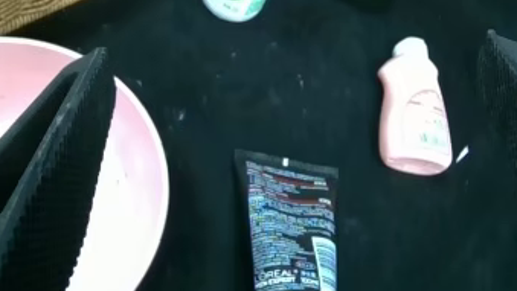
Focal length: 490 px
- After a top-bottom mirror of this image, would the pale pink bottle located at x=415, y=142 sit in the right or left half?
= right
- Which side edge of the image does the tube located at x=287, y=185 manage to be nearer to than the pale pink bottle located at x=415, y=142, left or right?
= left
